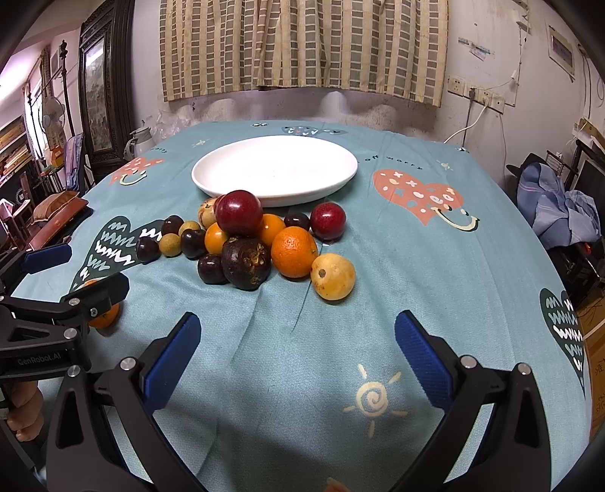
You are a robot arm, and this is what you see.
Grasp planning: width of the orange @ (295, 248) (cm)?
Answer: Probably around 3.7 cm.
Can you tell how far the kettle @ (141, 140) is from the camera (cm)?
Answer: 80.0 cm, roughly.
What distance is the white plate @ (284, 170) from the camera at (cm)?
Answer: The camera is 36.7 cm from the white plate @ (284, 170).
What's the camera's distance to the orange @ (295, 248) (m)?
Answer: 0.190 m or so.
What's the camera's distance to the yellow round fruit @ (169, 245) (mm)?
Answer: Estimated at 218 mm.
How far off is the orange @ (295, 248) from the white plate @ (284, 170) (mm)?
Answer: Estimated: 220 mm.
